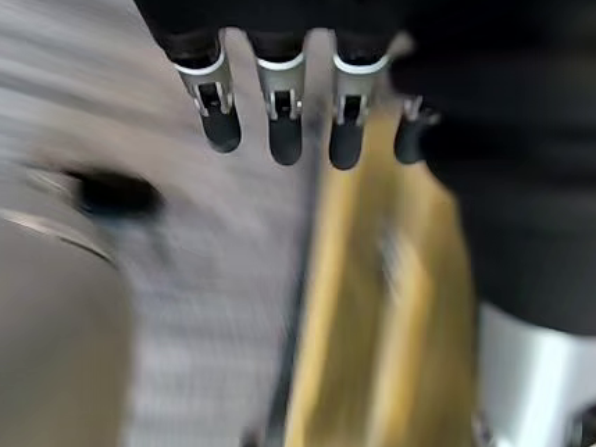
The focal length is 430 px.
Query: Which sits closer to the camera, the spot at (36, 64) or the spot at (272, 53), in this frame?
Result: The spot at (36, 64) and the spot at (272, 53) differ in depth, and the closer of them is the spot at (272, 53).
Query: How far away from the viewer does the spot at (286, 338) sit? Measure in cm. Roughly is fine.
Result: Along the camera's viewing axis, the spot at (286, 338) is 72 cm out.
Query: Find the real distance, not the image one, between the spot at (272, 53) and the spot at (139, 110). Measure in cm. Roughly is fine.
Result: From the spot at (272, 53) to the spot at (139, 110) it is 51 cm.
